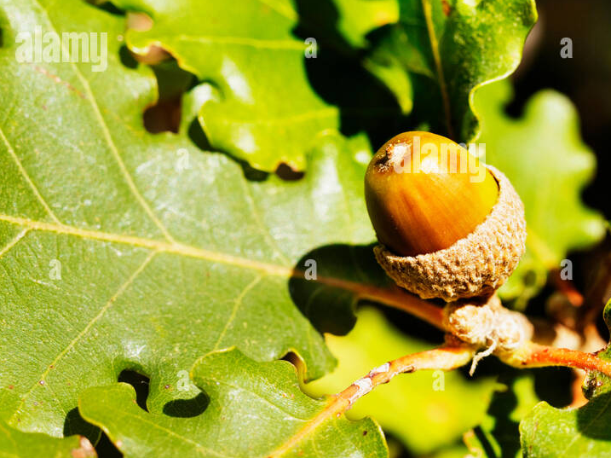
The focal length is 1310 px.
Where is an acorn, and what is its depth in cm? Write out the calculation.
Pixel: (442, 218)
Edge pixels: (384, 145), (498, 286)
Span in pixels = √((498 − 384)² + (286 − 145)²) = 181 px
Real span ≈ 2.2 cm
Depth = focal length × real span ÷ span in pixels = 1310 × 2.2 ÷ 181 = 15.9 cm
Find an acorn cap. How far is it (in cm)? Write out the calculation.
Pixel: (466, 255)
Edge pixels: (405, 288), (524, 222)
Span in pixels = √((524 − 405)² + (288 − 222)²) = 136 px
Real span ≈ 1.7 cm
Depth = focal length × real span ÷ span in pixels = 1310 × 1.7 ÷ 136 = 16.4 cm
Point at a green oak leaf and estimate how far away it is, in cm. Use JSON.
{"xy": [161, 456], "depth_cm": 14.7}
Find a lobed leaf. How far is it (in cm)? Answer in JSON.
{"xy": [204, 10], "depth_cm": 17.8}
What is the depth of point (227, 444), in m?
0.150
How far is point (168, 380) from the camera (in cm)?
16.2
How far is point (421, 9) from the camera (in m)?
0.170
